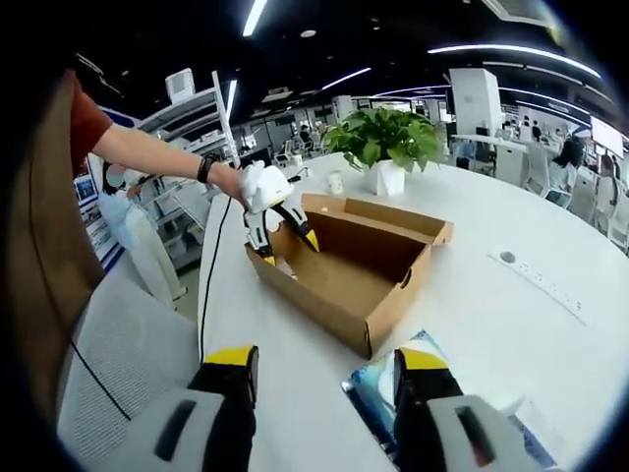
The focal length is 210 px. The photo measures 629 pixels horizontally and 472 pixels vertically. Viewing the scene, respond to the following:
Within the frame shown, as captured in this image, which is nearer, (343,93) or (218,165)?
(218,165)

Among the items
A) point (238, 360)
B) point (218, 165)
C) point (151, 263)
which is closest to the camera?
point (238, 360)

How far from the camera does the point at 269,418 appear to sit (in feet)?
0.613

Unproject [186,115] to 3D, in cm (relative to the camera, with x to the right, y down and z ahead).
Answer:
(-172.7, -170.4, 170.3)

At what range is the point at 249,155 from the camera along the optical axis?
2348 millimetres

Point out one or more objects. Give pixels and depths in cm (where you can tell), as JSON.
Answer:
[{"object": "power strip", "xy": [540, 279]}, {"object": "potted plant", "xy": [388, 144], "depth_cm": 53.0}, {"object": "blue soft wipes pack", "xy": [377, 392], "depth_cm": 15.1}, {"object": "table", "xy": [491, 324], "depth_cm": 21.7}]

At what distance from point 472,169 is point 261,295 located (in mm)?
4317

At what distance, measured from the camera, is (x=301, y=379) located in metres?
0.231

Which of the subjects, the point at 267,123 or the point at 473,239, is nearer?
the point at 473,239

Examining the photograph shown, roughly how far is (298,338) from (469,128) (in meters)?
5.861

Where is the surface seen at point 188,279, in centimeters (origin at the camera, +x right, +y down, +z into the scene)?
(-154.1, 30.4, 194.5)

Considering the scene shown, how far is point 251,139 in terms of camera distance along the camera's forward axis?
16.036ft

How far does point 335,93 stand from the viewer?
4806 mm

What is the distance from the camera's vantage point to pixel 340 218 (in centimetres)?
37.4

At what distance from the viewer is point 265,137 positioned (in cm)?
505.0

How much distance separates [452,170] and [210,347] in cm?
111.4

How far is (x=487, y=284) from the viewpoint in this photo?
10.85 inches

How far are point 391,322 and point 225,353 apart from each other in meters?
0.204
